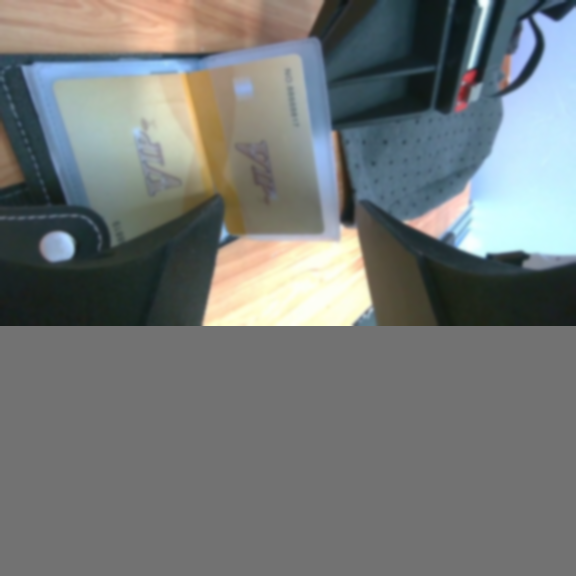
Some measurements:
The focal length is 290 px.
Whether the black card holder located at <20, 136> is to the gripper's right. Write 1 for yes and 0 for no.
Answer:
0
